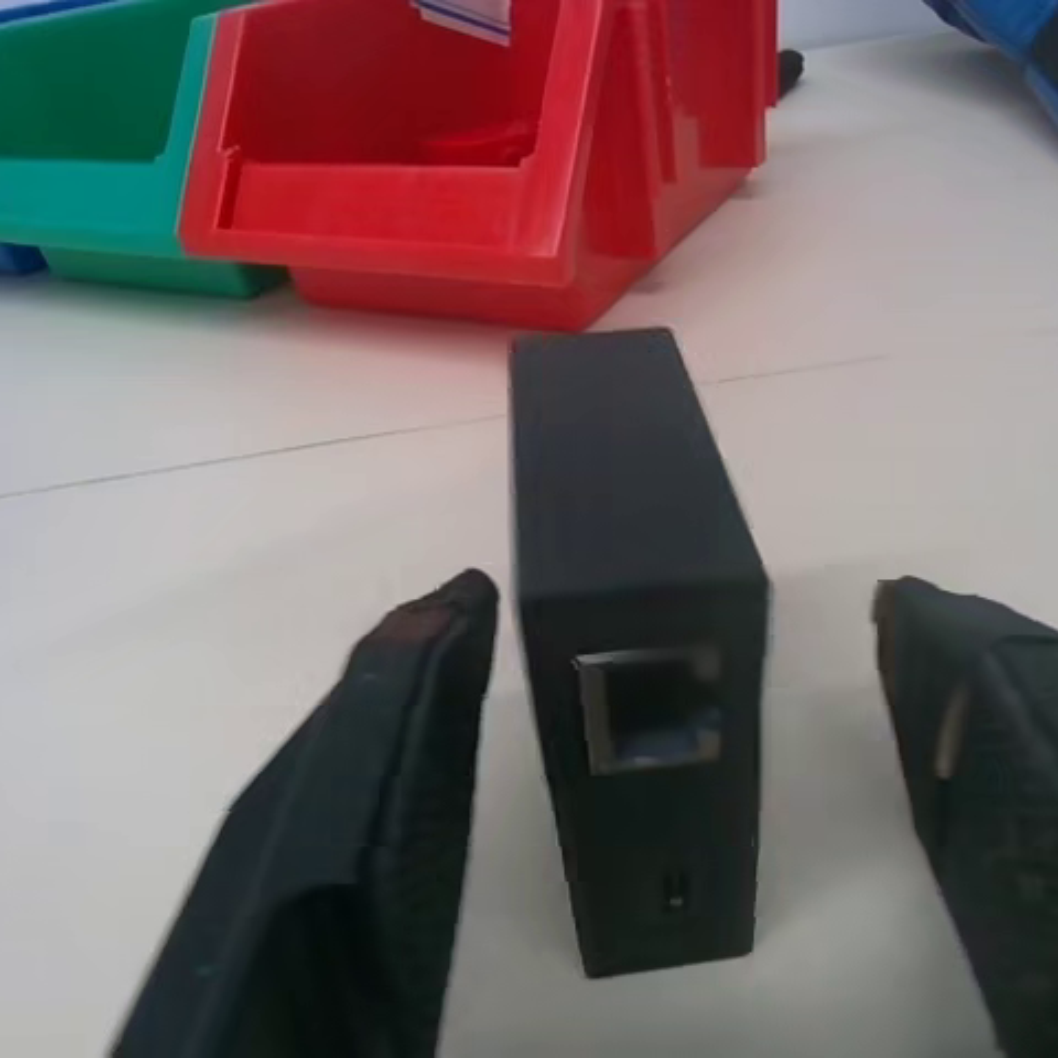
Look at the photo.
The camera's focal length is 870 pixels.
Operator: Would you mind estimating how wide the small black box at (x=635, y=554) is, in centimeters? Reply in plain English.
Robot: The small black box at (x=635, y=554) has a width of 2.1 cm.
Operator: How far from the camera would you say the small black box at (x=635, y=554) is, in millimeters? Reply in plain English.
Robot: The small black box at (x=635, y=554) has a depth from the camera of 75 mm.
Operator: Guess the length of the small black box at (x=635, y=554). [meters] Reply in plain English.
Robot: Measured end to end, the small black box at (x=635, y=554) is approximately 0.076 m.
